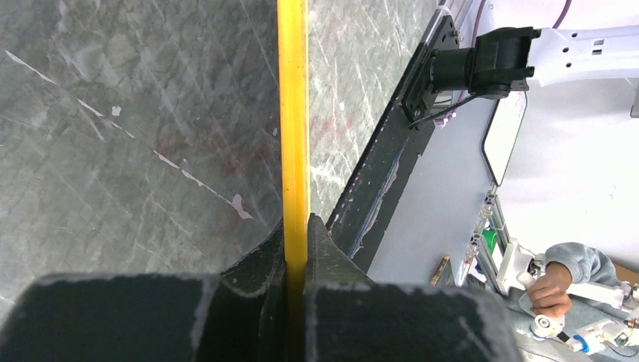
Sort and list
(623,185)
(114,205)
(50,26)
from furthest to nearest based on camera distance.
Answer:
(623,185) → (114,205) → (50,26)

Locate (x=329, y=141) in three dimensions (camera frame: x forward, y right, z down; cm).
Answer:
(39.1, 1.3, -5.0)

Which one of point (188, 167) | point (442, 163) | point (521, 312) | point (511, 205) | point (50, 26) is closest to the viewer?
point (50, 26)

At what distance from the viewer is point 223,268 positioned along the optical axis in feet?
1.025

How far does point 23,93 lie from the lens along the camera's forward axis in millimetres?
193

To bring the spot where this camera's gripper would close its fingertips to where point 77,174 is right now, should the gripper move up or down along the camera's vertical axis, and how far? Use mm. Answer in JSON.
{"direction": "up", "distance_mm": 23}

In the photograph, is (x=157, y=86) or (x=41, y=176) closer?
(x=41, y=176)

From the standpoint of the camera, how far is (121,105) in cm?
23.1

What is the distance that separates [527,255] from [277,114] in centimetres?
102.7

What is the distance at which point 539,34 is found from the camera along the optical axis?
1.306 ft

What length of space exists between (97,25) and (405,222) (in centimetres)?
47.8

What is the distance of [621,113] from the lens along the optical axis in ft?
3.316

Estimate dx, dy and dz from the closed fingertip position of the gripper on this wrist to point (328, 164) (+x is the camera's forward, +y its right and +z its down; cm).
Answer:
(24.7, 1.8, -4.1)

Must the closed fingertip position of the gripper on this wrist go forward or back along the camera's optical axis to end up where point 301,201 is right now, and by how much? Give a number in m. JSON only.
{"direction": "back", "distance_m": 0.052}

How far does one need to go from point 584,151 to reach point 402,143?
104.9 centimetres

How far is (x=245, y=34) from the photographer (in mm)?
291

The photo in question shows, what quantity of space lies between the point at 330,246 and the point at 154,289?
73mm

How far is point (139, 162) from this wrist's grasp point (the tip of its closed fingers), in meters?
0.164

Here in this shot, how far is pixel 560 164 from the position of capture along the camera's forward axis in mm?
1236

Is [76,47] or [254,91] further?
[254,91]

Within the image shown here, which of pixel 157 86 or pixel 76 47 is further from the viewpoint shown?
pixel 157 86

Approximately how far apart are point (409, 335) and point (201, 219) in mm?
281

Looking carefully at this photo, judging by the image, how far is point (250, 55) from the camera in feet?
0.976

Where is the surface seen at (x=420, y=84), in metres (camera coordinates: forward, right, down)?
(0.501, 0.157, -0.152)

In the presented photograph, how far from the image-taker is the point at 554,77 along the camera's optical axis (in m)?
0.396

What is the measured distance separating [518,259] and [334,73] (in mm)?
966

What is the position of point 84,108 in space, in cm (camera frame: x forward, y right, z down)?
(21.5, -15.7, -5.0)
